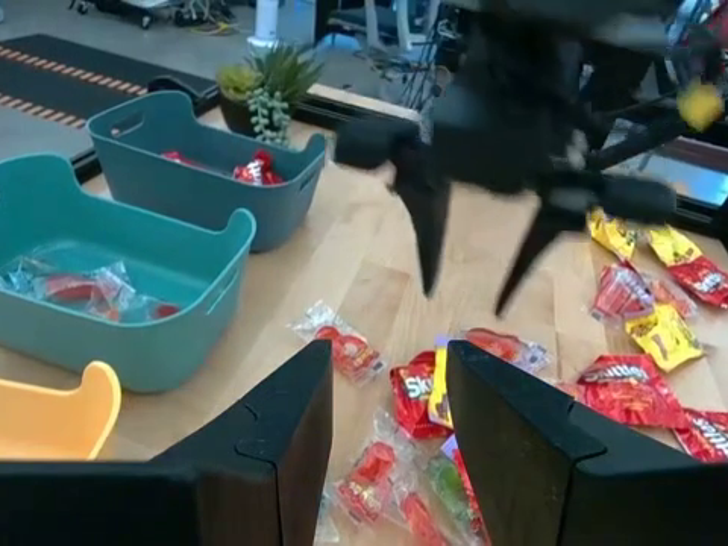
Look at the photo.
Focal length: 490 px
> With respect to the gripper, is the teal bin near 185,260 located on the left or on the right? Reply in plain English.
Relative to my fingers, the teal bin near 185,260 is on my left.
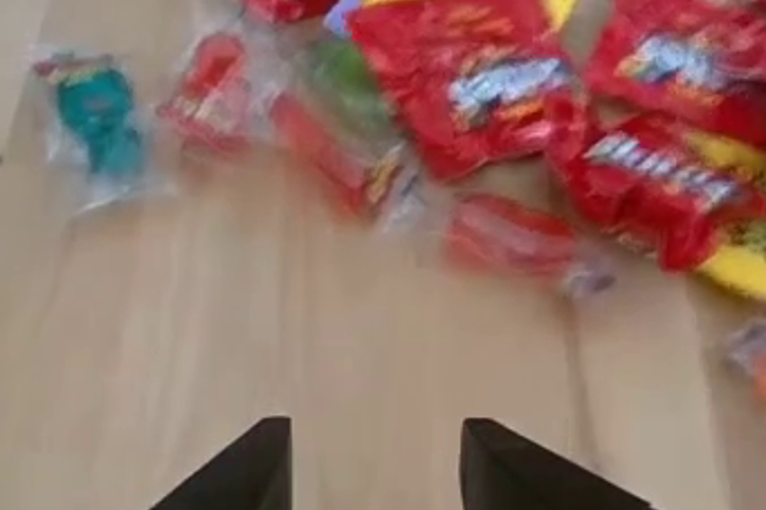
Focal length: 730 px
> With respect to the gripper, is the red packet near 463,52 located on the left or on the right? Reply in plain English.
Relative to my fingers, the red packet near 463,52 is on my right.
